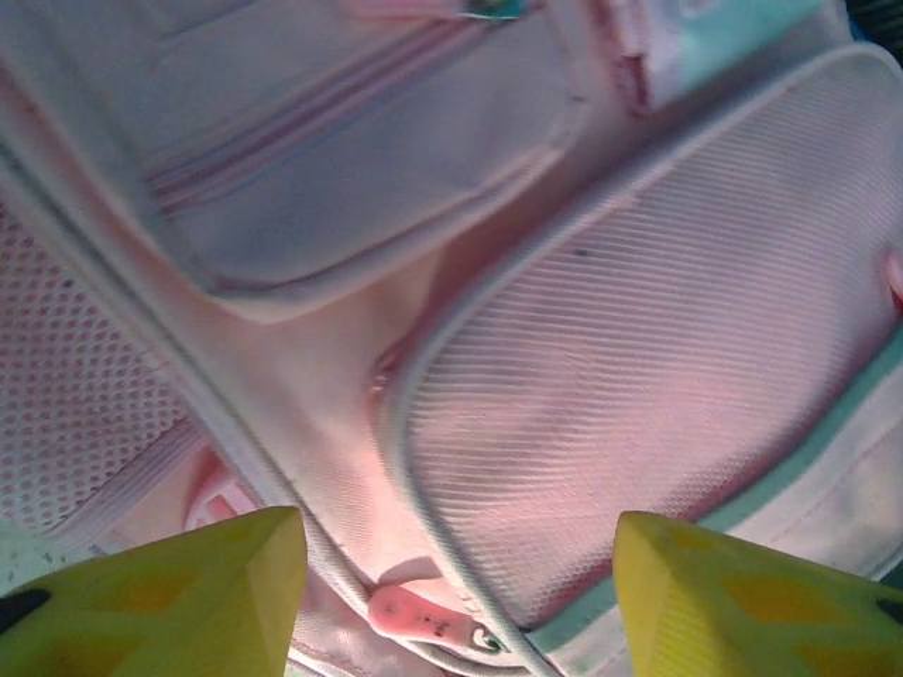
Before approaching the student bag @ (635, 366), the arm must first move 5 cm to the right and 0 cm up.
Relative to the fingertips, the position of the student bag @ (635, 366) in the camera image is higher.
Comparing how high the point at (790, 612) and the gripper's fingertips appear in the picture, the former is lower.
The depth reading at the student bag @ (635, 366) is 15 cm.
